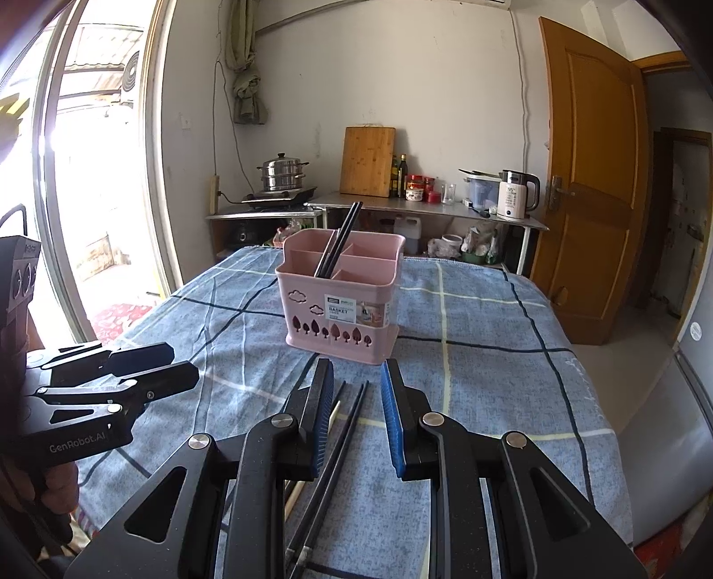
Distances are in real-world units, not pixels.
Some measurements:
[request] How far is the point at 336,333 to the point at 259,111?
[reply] Approx. 181.6 centimeters.
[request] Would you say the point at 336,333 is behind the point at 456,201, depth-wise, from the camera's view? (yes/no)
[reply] No.
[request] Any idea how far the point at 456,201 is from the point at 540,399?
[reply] Approx. 145.4 centimeters.
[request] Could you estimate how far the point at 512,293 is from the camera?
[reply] Approx. 48.9 centimeters.
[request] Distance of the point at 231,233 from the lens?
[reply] Approx. 155.5 centimeters.
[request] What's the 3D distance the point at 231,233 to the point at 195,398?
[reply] Approx. 150.7 centimeters.
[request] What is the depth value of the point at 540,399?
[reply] Approx. 25.2 centimeters.
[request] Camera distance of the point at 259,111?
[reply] Approx. 144.4 centimeters.
